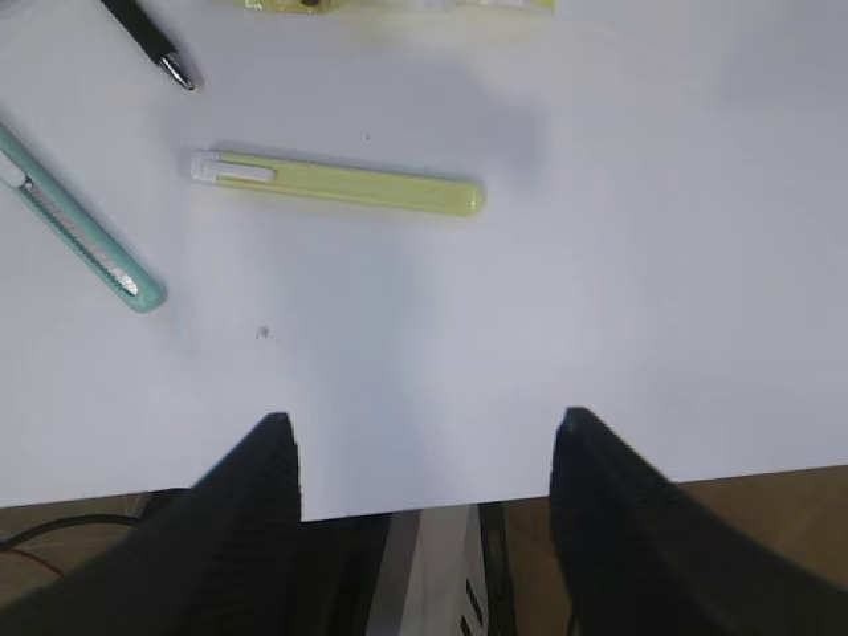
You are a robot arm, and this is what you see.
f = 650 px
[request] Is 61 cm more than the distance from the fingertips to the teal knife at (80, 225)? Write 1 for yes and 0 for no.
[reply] 1
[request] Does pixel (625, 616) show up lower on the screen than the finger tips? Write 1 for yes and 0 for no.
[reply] 1.
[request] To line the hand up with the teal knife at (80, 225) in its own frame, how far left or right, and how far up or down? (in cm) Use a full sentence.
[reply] Aligning the claw with the teal knife at (80, 225) in the gripper frame takes 15.2 cm to the left and 2.3 cm down.
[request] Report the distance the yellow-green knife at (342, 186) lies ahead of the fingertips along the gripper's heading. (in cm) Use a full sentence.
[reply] Along the gripper's pointing direction, the yellow-green knife at (342, 186) lies ahead of the fingertips by 18.1 cm.
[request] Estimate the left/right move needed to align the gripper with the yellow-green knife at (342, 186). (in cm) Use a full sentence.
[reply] Lining my fingers up with the yellow-green knife at (342, 186) takes a sideways move of 3.1 cm to the left.
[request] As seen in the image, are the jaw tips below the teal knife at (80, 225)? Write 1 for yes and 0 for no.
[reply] 1.
